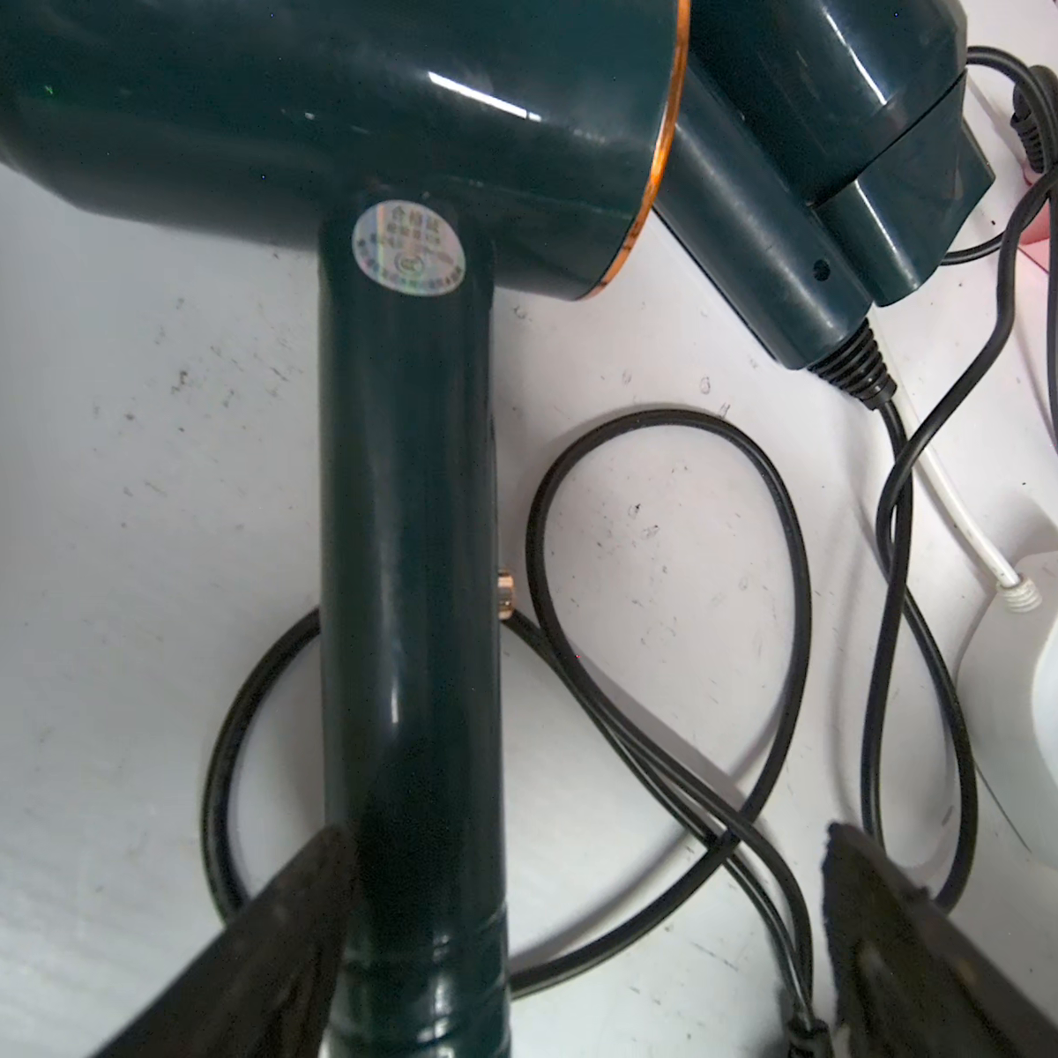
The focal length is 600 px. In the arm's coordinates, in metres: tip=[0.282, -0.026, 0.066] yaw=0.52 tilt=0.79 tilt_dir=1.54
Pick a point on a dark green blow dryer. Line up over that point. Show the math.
Dark green blow dryer: pixel (408, 551)
Spot straight below the gripper: (478, 779)
Gap right in the image ≈ -0.027 m
Gap up in the image ≈ 0.045 m
Image right, in the arm's axes = (cos(yaw), sin(yaw)) = (cos(0.52), sin(0.52)) = (0.868, 0.497)
Image up, in the arm's axes = (-sin(yaw), cos(yaw)) = (-0.497, 0.868)
Move = gap right * image right + gap up * image up = -0.027 * (0.868, 0.497) + 0.045 * (-0.497, 0.868) = (-0.046, 0.026) m
Target = tip + move = (0.282, -0.026) + (-0.046, 0.026) = (0.236, 0.000) m
Distance to move = sqrt((-0.046)^2 + 0.026^2) = 0.053 m
Already lined up (within 0.02 m)? 0.053 >= 0.02, so no
